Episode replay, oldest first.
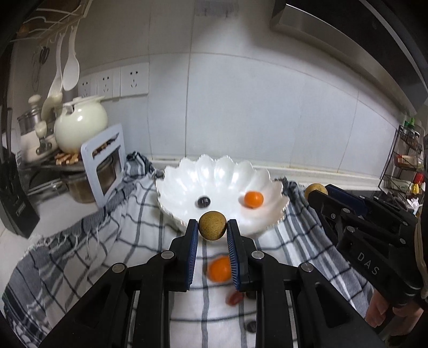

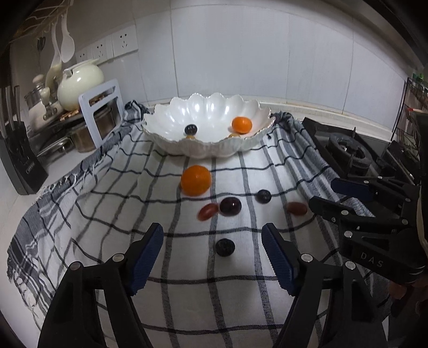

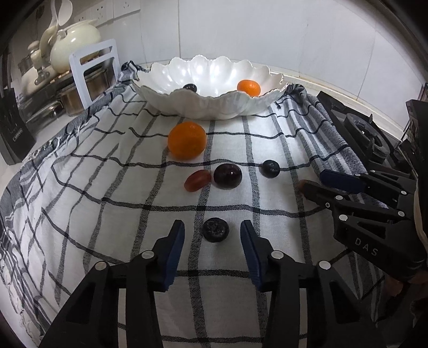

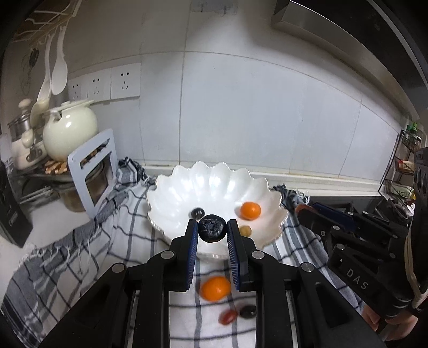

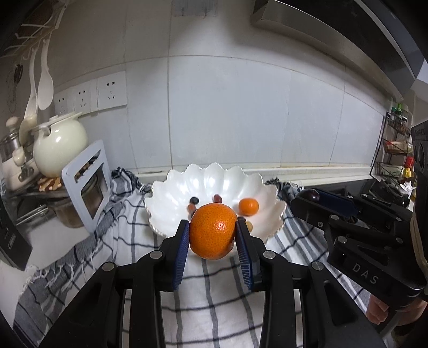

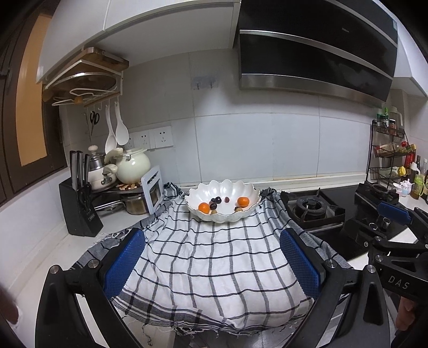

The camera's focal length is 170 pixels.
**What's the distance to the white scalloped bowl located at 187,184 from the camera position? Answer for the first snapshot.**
about 407 millimetres

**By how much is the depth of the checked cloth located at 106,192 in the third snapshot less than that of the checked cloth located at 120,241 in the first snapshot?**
104 millimetres

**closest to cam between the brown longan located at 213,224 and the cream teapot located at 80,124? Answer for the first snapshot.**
the brown longan

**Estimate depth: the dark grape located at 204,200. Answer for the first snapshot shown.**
about 356 millimetres

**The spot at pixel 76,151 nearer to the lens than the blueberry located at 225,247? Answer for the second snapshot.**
nope

